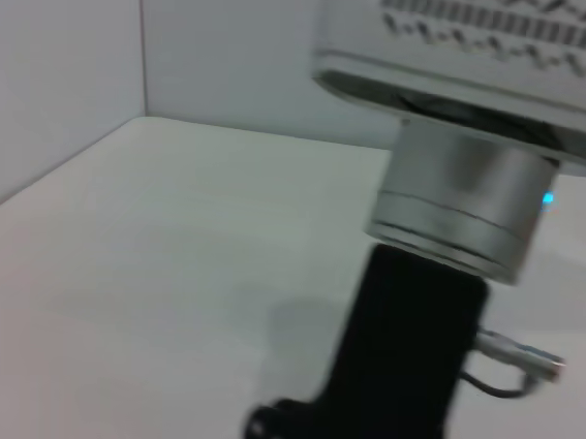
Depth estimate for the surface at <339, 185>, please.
~645 mm
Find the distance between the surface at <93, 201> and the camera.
~565 mm
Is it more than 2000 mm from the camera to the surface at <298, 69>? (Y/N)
N
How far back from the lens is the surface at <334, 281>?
~480 mm
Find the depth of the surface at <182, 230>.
~532 mm
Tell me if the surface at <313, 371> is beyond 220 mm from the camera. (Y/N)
Y
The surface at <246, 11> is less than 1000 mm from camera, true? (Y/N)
Y
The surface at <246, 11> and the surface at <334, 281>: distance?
~376 mm
